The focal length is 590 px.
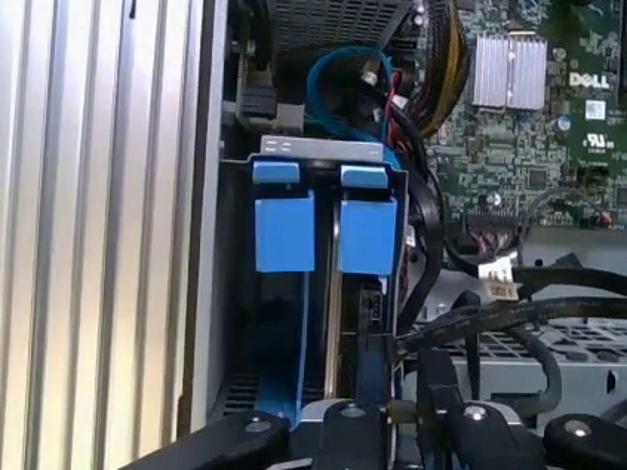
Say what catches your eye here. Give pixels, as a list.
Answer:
- black disk wire [547,310]

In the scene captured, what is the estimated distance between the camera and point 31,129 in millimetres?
360

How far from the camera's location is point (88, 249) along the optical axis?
0.37 m

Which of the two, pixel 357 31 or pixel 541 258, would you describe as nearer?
pixel 357 31

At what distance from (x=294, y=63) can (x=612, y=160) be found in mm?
210

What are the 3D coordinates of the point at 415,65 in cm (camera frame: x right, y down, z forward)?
(5.9, -9.8, 33.1)

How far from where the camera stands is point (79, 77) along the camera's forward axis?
35.8 centimetres

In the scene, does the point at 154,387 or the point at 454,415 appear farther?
the point at 154,387

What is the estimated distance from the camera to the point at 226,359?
0.971ft

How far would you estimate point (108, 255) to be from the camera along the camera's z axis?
0.37m

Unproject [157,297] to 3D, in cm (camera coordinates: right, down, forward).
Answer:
(-9.5, 3.8, 37.1)

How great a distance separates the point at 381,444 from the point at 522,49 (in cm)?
29.8

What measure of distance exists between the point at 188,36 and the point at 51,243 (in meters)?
0.15

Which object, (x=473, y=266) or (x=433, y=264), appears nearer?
(x=433, y=264)

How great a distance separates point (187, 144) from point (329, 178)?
0.17 metres

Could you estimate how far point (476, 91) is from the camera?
33.9 cm

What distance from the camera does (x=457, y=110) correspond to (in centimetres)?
34.6

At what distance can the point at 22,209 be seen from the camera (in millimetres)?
364
